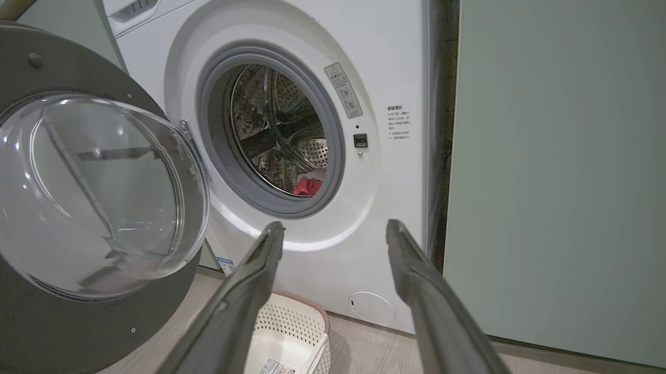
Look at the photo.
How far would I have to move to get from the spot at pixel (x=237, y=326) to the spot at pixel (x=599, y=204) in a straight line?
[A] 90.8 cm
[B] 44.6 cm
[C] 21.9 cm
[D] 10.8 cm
B
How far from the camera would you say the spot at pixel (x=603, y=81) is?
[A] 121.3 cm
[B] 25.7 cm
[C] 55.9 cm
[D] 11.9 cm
B
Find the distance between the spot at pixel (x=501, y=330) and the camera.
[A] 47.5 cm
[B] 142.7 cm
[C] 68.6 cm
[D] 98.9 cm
A
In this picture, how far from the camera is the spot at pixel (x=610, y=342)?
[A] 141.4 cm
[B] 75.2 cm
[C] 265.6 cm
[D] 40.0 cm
D
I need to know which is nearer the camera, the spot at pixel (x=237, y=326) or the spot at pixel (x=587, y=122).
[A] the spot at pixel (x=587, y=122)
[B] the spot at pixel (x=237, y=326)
B
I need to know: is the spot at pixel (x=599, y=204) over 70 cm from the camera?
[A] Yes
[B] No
B
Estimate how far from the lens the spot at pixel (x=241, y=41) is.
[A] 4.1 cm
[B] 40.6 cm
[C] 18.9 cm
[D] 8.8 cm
B
